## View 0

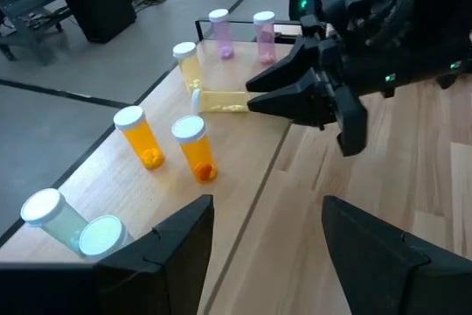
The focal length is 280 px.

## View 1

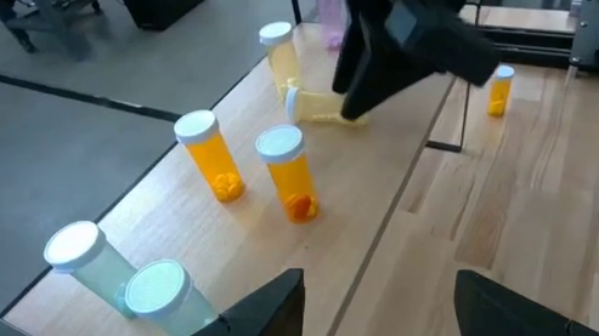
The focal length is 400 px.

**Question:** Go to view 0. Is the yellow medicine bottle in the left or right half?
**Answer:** left

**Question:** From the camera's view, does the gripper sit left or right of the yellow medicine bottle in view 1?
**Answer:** right

